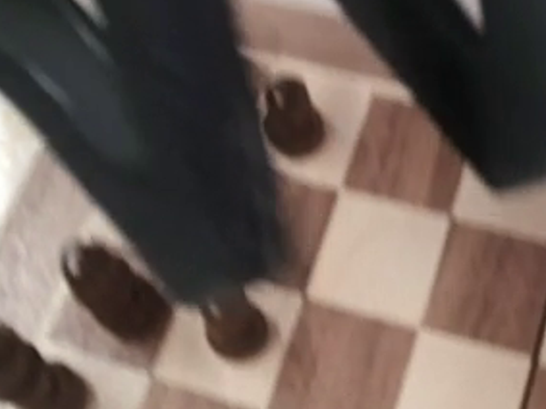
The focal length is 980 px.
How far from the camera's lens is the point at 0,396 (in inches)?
8.14

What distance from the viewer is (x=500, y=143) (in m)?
0.122

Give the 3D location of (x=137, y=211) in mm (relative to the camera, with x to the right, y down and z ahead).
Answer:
(-13, 1, 97)

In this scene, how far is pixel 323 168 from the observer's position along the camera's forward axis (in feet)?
0.854

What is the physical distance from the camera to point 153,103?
0.087 meters

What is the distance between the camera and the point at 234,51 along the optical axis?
3.30 inches

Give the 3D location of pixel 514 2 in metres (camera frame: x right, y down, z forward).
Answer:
(0.029, -0.024, 0.114)

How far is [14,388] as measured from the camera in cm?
20.6

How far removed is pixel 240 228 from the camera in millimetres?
87

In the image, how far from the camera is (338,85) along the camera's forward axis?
0.269 metres

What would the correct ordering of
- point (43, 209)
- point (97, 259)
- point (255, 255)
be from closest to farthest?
point (255, 255) → point (97, 259) → point (43, 209)

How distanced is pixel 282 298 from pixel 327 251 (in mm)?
16

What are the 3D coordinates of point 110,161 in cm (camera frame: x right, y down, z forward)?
(-1.6, -0.4, 9.7)

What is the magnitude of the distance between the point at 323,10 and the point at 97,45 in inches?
7.17

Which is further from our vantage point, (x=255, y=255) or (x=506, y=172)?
(x=506, y=172)

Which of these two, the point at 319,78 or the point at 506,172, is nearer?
the point at 506,172

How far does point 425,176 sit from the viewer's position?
0.839ft

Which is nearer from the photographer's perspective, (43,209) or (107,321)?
(107,321)

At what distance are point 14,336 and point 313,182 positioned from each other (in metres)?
0.091

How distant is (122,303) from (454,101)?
0.126 meters

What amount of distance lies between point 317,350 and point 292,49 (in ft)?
0.286

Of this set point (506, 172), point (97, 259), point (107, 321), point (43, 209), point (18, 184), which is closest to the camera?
point (506, 172)
